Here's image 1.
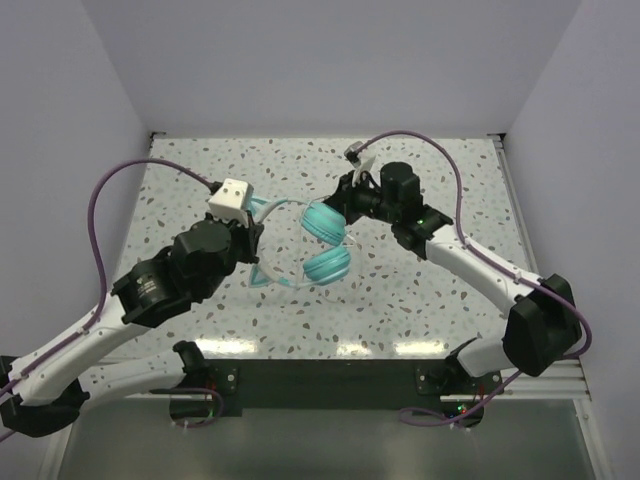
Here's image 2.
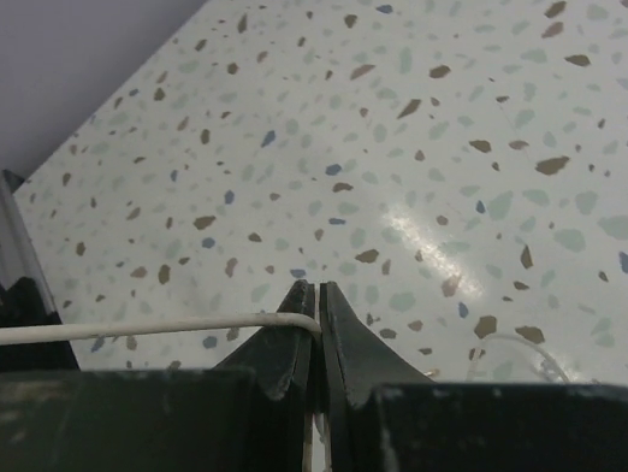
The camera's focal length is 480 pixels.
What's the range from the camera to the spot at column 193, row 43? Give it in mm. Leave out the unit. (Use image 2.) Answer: 605
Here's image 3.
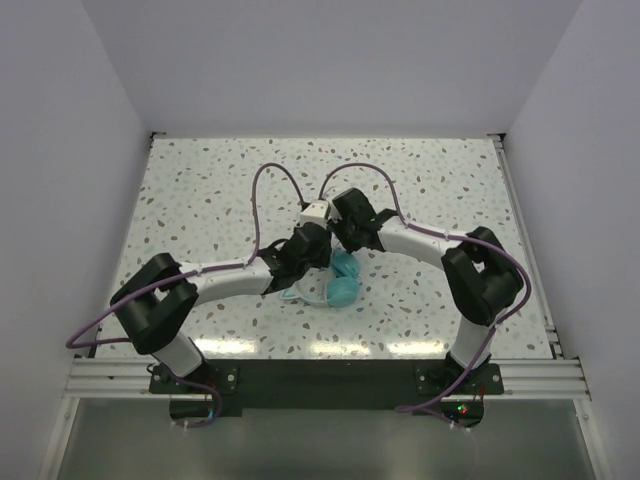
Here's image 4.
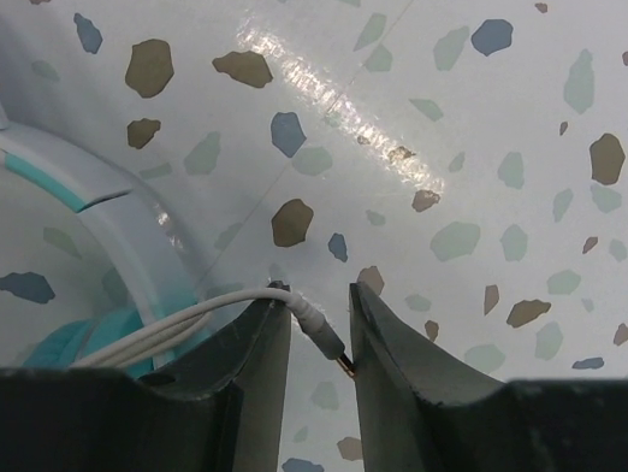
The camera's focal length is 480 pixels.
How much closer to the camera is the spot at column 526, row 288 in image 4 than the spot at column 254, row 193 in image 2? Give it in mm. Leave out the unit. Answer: 277
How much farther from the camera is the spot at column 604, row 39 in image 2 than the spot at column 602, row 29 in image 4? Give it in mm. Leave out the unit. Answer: 214
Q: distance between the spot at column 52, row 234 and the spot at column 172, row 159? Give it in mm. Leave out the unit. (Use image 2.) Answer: 184
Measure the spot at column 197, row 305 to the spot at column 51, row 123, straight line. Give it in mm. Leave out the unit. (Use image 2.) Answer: 387
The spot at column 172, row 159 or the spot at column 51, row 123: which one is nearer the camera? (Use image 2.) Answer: spot at column 172, row 159
